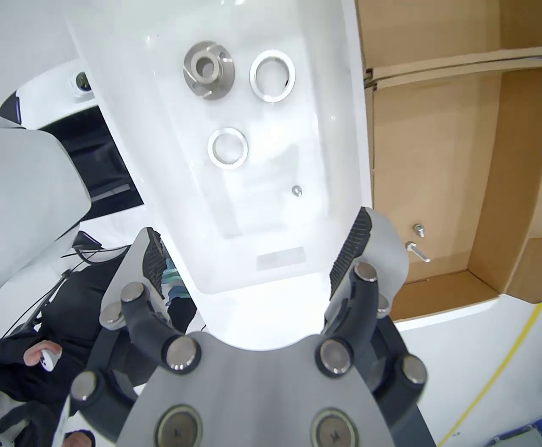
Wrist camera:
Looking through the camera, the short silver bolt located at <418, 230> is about 28.9 centimeters away.
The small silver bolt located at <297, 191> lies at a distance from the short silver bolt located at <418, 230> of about 19.7 centimeters.
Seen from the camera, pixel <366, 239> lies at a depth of 9.0 centimeters.
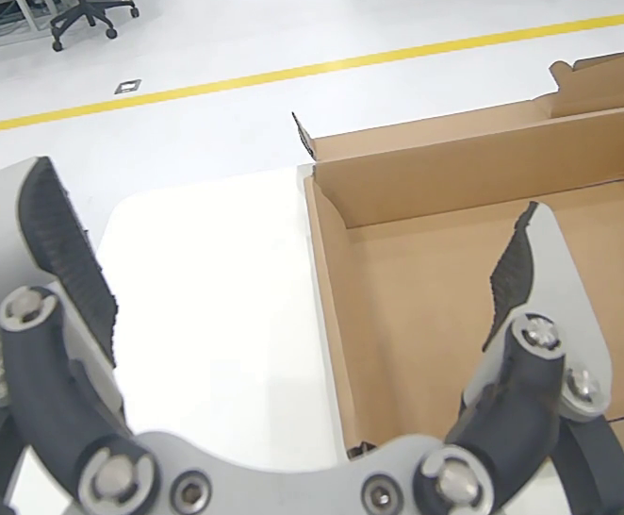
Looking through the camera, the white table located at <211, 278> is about 40.2 centimeters away.
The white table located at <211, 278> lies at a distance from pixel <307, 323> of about 9.9 centimeters.
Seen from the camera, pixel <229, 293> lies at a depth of 39.0 centimeters.
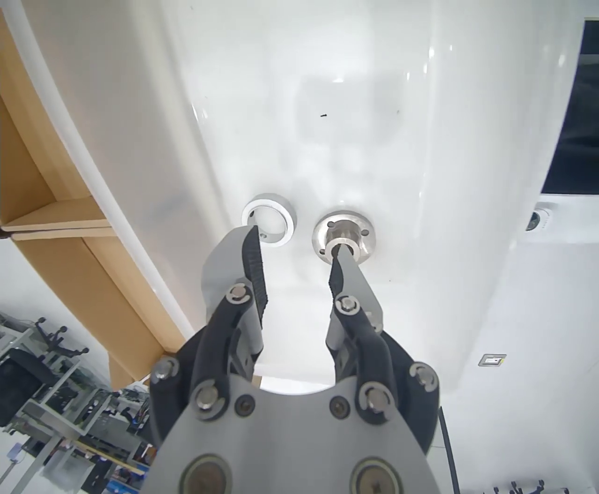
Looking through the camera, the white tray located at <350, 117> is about 15.3 centimeters away.
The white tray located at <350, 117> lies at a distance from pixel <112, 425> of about 459.4 centimeters.
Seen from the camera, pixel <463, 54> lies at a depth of 12.1 centimeters.
